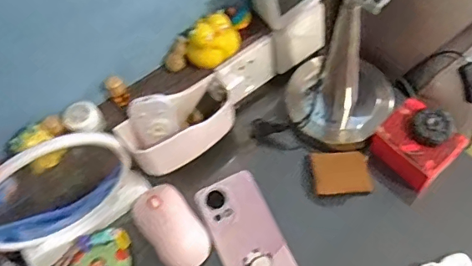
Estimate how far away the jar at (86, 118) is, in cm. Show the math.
Edge pixels: (61, 116), (103, 116)
Physical size: about 4.8 cm
Size in the image = 103 - 61 = 42 px
Focal length: about 480 px
Distance from the camera = focal length * physical size / size in the image = 480 * 4.8 / 42 = 54.9 cm
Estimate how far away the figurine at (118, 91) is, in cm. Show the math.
Edge pixels: (110, 75), (125, 106)
Physical size: about 3.9 cm
Size in the image = sqrt((125 - 110)^2 + (106 - 75)^2) = 34 px
Distance from the camera = focal length * physical size / size in the image = 480 * 3.9 / 34 = 55.1 cm
